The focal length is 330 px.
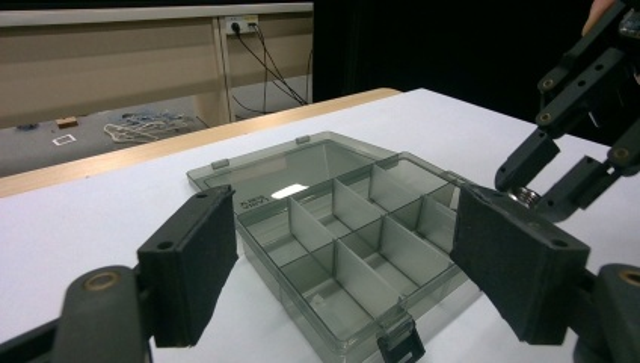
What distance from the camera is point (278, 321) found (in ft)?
0.73

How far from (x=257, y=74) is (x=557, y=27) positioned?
1350mm

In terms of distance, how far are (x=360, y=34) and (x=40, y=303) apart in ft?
4.60

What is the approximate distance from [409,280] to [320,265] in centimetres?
7.4

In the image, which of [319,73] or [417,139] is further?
[319,73]

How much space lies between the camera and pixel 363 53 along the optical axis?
1435 millimetres

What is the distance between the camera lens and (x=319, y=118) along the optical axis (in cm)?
53.0

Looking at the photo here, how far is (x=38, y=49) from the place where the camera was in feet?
3.85

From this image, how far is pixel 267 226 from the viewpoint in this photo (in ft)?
0.91

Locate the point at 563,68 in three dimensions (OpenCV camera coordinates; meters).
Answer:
(0.139, -0.064, 0.185)

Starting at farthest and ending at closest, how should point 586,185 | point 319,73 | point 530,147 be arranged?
1. point 319,73
2. point 530,147
3. point 586,185

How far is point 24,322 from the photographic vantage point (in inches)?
8.51

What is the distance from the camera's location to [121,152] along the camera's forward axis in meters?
0.46

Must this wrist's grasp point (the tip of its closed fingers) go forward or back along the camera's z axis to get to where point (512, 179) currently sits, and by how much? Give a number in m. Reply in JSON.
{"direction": "forward", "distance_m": 0.077}

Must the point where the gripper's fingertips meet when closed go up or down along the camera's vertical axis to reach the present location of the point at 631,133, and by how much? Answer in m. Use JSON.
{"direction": "up", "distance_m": 0.030}

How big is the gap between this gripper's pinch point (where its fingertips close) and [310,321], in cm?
10.1

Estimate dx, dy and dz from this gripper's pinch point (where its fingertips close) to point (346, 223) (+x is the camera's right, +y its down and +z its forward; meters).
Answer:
(0.015, 0.031, 0.190)

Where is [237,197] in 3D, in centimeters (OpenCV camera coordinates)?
(-8.6, 1.6, 34.1)

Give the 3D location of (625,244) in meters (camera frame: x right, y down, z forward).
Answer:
(0.279, 0.057, 0.297)

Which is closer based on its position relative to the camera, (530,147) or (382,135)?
(530,147)

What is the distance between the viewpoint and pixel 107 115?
83.75 inches

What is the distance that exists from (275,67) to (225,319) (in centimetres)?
175.9

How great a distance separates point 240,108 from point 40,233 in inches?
80.88

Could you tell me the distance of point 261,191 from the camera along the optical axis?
1.151 feet

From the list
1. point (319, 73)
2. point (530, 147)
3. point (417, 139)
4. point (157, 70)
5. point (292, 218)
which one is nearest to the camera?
point (530, 147)

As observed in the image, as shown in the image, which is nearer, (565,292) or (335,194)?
(565,292)

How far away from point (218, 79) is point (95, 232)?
4.857 feet
